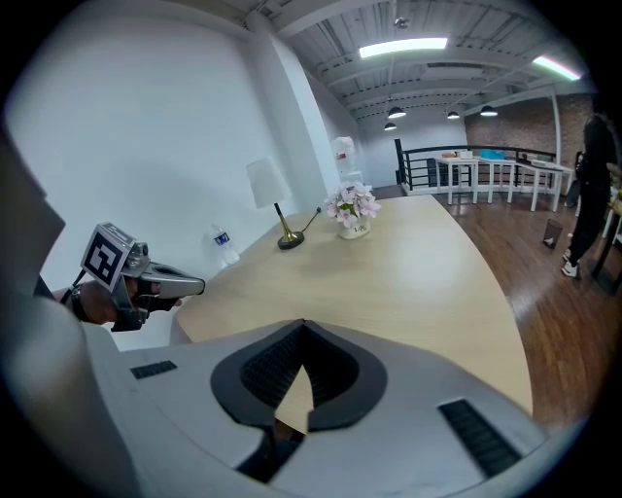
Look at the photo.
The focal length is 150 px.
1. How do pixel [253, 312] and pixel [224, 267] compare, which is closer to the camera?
pixel [253, 312]
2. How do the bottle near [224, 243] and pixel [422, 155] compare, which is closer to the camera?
the bottle near [224, 243]
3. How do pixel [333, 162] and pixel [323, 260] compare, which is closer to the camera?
pixel [323, 260]
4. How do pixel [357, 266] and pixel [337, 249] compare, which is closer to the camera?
pixel [357, 266]
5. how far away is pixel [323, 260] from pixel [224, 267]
529 millimetres
